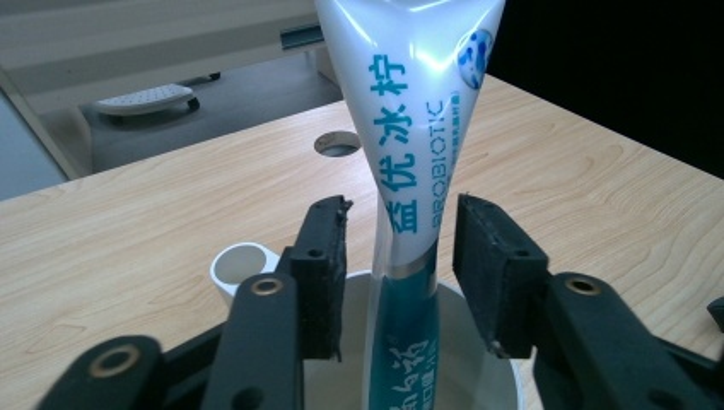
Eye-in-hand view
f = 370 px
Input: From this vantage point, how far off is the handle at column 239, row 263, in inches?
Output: Roughly 5.7 inches.
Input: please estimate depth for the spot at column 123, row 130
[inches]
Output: Roughly 63.8 inches.
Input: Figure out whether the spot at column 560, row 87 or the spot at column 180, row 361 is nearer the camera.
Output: The spot at column 180, row 361.
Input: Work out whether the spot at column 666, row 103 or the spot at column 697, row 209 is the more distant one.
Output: The spot at column 666, row 103.
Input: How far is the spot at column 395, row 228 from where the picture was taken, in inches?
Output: Roughly 3.3 inches.
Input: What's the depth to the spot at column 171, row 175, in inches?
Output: Roughly 13.9 inches.
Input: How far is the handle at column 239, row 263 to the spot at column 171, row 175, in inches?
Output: Roughly 10.0 inches.
